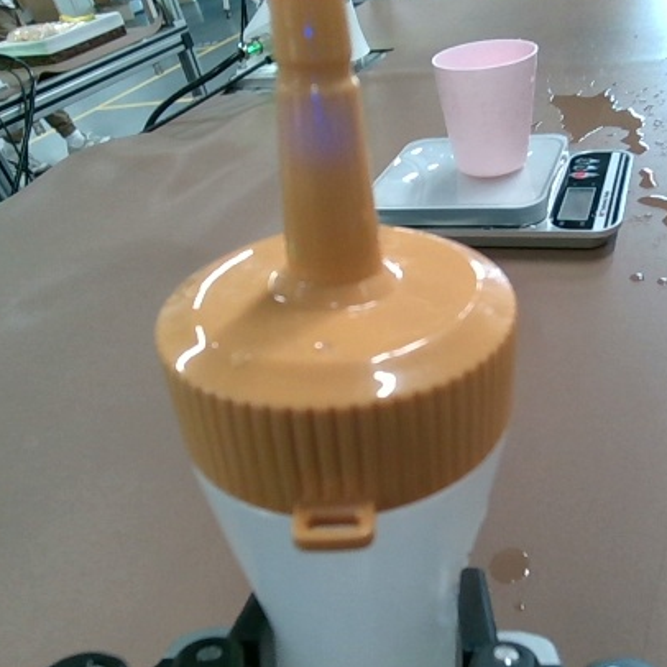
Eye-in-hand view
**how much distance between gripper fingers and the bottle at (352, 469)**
approximately 10.0 centimetres

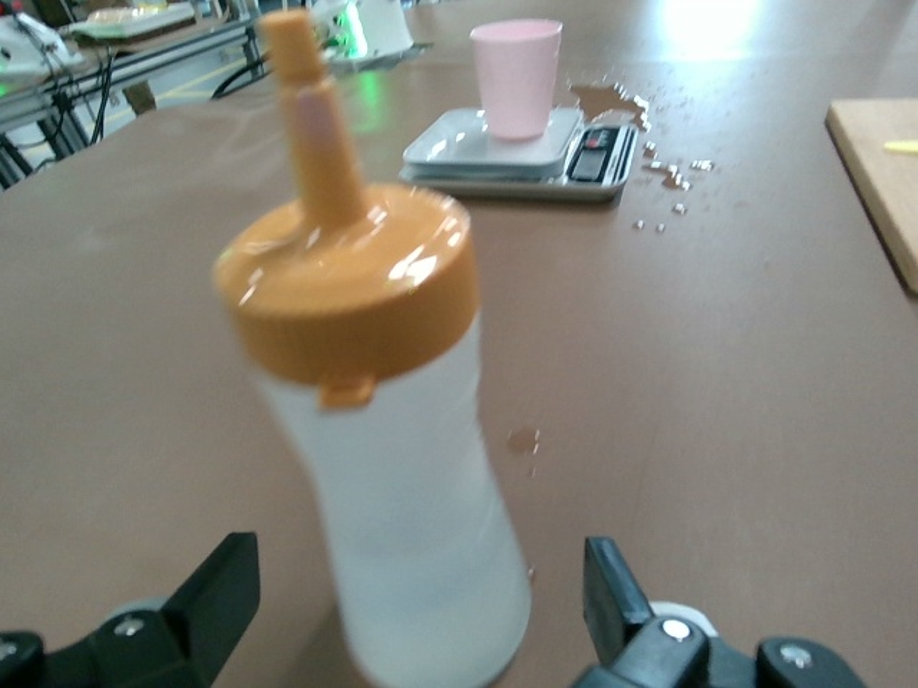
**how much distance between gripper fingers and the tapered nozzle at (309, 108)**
approximately 12.7 centimetres

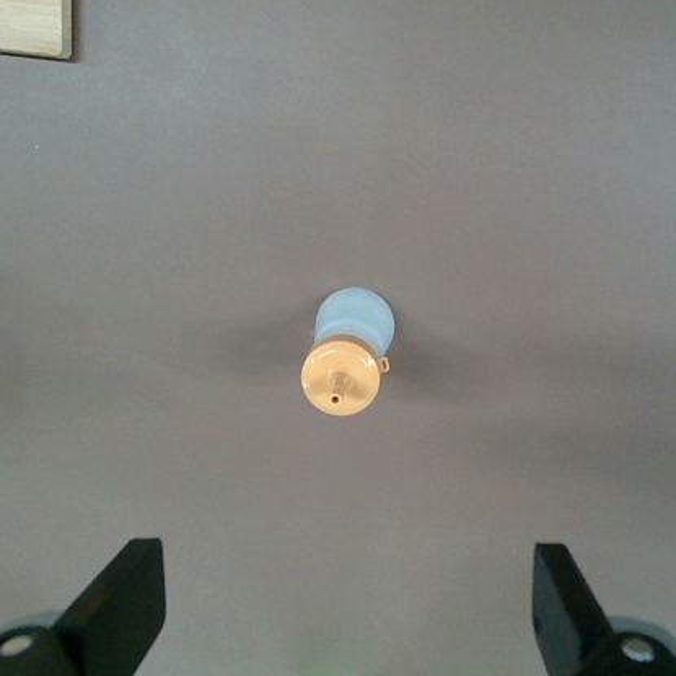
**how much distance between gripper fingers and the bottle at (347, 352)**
approximately 25.7 centimetres

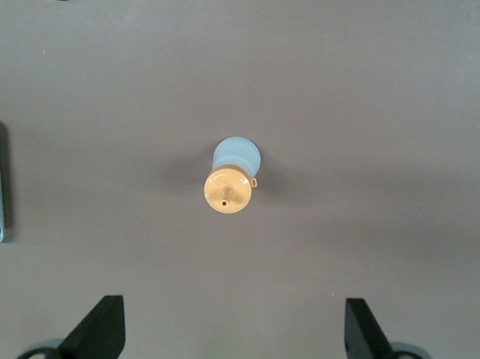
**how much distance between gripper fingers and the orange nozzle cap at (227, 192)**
approximately 25.3 centimetres

